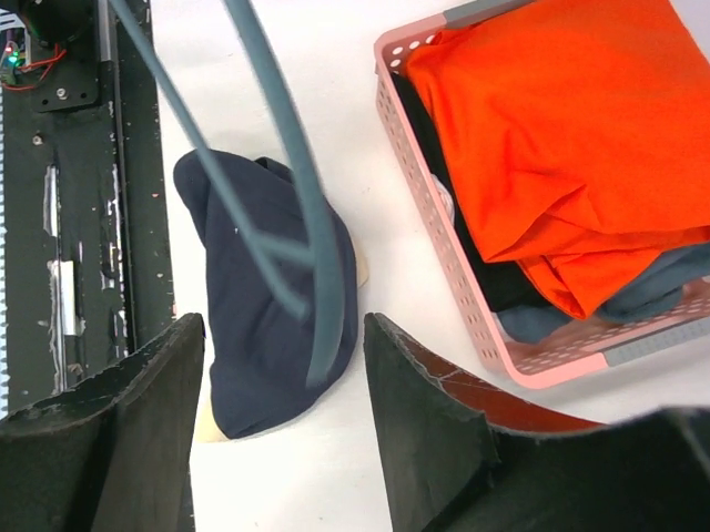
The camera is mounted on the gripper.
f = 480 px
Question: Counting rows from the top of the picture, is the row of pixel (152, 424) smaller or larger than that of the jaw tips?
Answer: larger

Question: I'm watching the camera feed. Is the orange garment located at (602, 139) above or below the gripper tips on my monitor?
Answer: above

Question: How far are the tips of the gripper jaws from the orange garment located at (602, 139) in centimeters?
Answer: 30.4

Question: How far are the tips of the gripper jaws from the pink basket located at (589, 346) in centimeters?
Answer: 30.9

